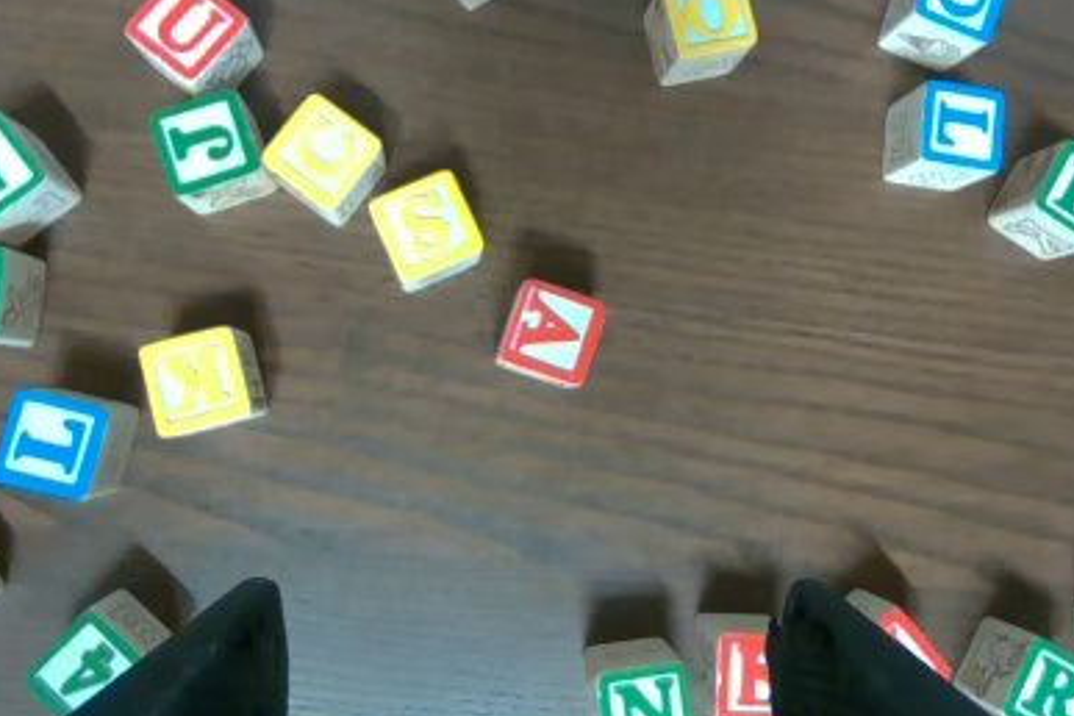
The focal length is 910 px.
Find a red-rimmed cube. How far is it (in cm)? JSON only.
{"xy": [192, 34], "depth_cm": 29.8}
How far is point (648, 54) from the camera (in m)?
0.342
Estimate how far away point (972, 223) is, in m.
0.347
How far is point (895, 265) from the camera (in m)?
0.342
